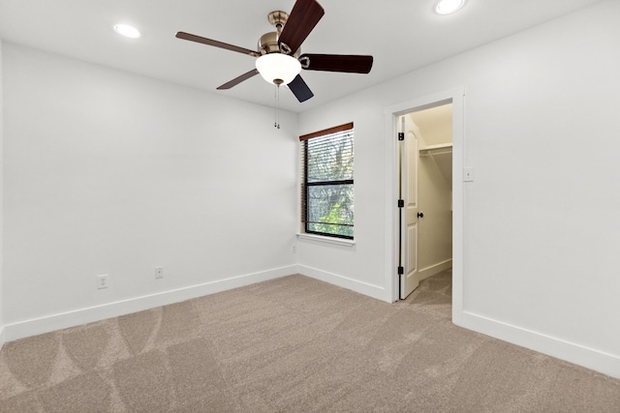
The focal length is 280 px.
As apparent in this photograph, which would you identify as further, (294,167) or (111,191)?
(294,167)

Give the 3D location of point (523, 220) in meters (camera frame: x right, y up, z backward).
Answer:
(1.66, -0.11, -2.19)

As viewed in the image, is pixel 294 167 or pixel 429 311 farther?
pixel 294 167

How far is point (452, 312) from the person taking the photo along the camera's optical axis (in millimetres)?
2582

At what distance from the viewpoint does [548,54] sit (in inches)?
80.4

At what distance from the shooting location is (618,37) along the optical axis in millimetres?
1792

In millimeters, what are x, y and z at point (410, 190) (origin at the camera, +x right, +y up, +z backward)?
(1179, 194, -3301)

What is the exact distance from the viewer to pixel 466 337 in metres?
2.33

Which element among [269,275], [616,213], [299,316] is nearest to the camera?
[616,213]

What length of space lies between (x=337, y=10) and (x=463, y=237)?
2074 millimetres

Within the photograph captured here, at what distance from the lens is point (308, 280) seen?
389 centimetres

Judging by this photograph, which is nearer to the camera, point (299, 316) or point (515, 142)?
point (515, 142)

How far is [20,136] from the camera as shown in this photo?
7.63 ft

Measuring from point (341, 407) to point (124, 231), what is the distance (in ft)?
8.40

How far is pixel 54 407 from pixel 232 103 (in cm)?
317

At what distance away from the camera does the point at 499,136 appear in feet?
7.50

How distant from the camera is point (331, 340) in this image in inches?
89.8

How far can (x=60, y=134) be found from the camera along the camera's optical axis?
2484 mm

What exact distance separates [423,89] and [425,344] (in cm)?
231

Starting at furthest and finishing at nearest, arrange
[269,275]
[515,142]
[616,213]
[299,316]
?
[269,275], [299,316], [515,142], [616,213]

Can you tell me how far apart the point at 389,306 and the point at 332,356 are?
1.16m

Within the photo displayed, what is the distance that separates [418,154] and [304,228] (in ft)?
6.33

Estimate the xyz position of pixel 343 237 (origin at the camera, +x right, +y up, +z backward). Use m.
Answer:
(0.45, -0.42, -3.78)
